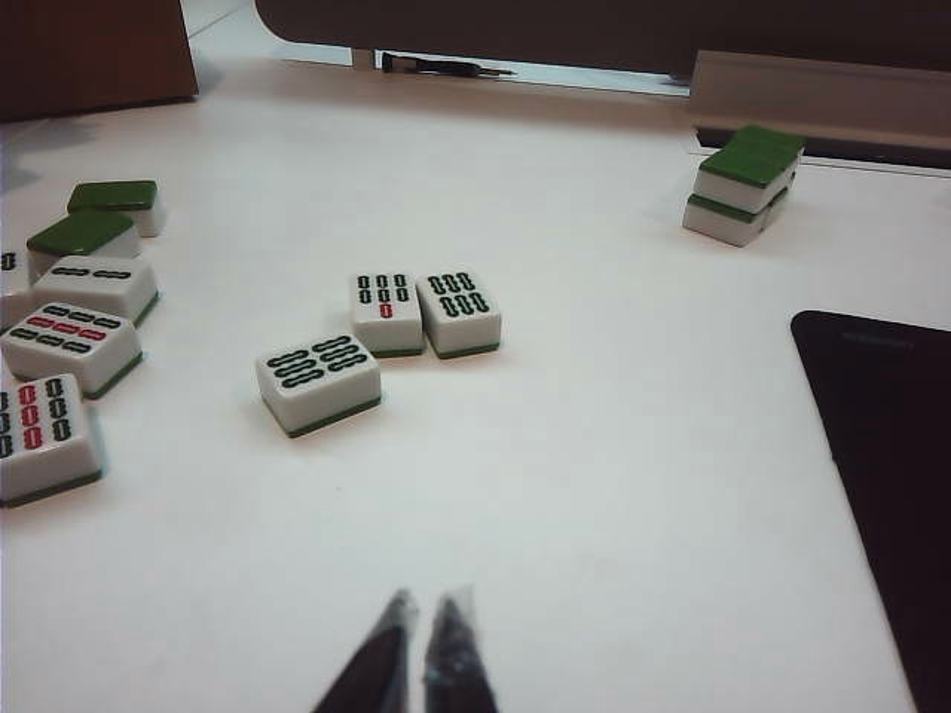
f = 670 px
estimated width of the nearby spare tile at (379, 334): 33 mm
